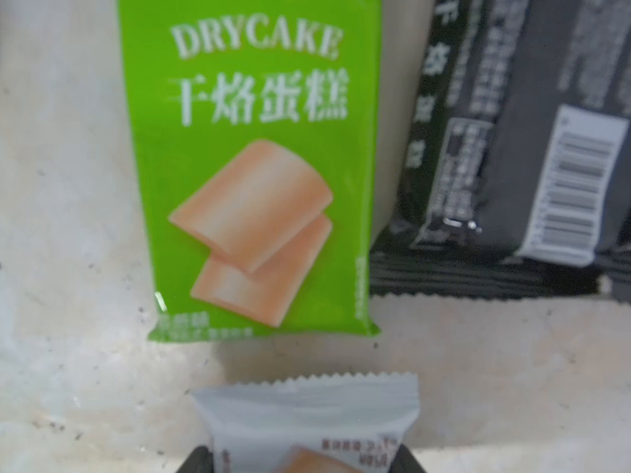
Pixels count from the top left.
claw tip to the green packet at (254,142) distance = 7.7 centimeters
